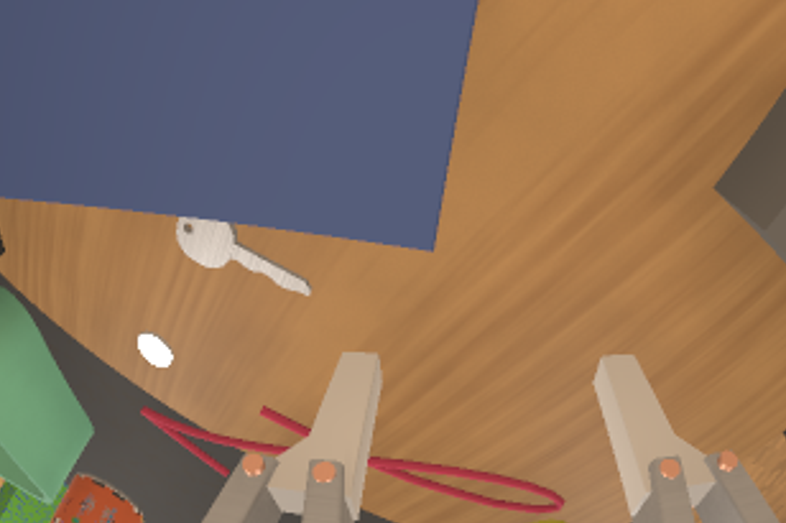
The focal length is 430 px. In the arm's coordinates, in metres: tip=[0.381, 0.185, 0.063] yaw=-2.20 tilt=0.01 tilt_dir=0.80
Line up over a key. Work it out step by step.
Key: pixel (225, 248)
Going straight down, the gripper lands at: (486, 299)
Error right in the picture ≈ -0.083 m
Error up in the picture ≈ 0.019 m
Picture right, in the arm's axes = (cos(yaw), sin(yaw)) = (cos(-2.20), sin(-2.20)) = (-0.589, -0.808)
Picture up, in the arm's axes = (-sin(yaw), cos(yaw)) = (0.808, -0.589)
Move = error right × picture right + error up × picture up = -0.083 × (-0.589, -0.808) + 0.019 × (0.808, -0.589) = (0.064, 0.056) m
Target = tip + move = (0.381, 0.185) + (0.064, 0.056) = (0.445, 0.241) m
Distance to move = √(0.064² + 0.056²) = 0.085 m
Lined up before moving (within 0.02 m)? 0.085 ≥ 0.02, so no
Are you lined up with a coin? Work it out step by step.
Coin: pixel (154, 348)
Going straight down, the gripper lands at: (486, 299)
Error right in the picture ≈ -0.137 m
Error up in the picture ≈ -0.028 m
Picture right, in the arm's axes = (cos(yaw), sin(yaw)) = (cos(-2.20), sin(-2.20)) = (-0.589, -0.808)
Picture up, in the arm's axes = (-sin(yaw), cos(yaw)) = (0.808, -0.589)
Move = error right × picture right + error up × picture up = -0.137 × (-0.589, -0.808) + (-0.028) × (0.808, -0.589) = (0.058, 0.127) m
Target = tip + move = (0.381, 0.185) + (0.058, 0.127) = (0.439, 0.312) m
Distance to move = √(0.058² + 0.127²) = 0.140 m
Lined up (within 0.02 m)? 0.140 ≥ 0.02, so no
